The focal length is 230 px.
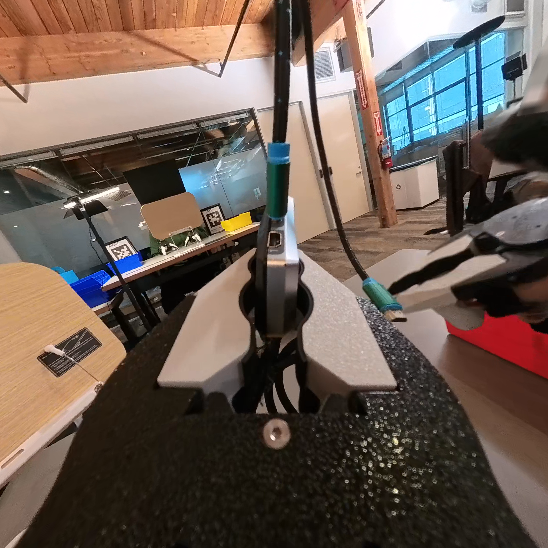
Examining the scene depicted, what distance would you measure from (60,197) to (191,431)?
14.316 ft

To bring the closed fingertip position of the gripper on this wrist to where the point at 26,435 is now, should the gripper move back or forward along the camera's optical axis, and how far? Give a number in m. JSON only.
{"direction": "forward", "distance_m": 0.127}

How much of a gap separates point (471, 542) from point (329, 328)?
51 millimetres

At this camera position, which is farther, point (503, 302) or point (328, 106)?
point (328, 106)

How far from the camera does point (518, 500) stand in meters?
0.226

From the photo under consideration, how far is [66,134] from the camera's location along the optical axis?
2.845 meters

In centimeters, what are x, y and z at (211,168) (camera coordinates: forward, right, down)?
(367.7, -100.2, -168.7)

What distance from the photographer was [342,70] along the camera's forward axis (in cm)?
429.9

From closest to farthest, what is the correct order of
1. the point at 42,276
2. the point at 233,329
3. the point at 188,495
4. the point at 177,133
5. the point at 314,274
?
the point at 188,495 < the point at 233,329 < the point at 314,274 < the point at 42,276 < the point at 177,133

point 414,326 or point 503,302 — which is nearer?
point 503,302

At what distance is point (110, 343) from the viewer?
1.295 feet

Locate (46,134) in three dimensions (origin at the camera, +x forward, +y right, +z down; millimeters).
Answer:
(2766, -2731, -1674)

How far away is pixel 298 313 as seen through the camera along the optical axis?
0.149m

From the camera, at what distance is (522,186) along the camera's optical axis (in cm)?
150.9

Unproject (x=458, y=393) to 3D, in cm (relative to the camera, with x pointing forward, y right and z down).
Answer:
(33.7, 27.0, 17.5)

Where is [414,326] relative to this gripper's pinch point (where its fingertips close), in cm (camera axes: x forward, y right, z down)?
(33.6, 29.9, 12.8)

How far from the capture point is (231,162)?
3802mm

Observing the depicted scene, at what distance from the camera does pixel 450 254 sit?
22.5 cm

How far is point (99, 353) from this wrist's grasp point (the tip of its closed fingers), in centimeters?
39.0

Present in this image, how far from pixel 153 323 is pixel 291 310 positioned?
2.082 m

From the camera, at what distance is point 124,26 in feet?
9.169

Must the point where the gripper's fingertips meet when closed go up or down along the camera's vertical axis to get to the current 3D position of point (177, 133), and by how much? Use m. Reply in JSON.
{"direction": "up", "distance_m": 2.102}

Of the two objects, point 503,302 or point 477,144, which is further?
point 477,144

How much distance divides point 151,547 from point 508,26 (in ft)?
24.321

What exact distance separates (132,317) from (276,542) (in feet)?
13.985

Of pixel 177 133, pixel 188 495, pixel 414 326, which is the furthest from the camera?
pixel 177 133

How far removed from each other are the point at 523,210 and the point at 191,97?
14.088 ft
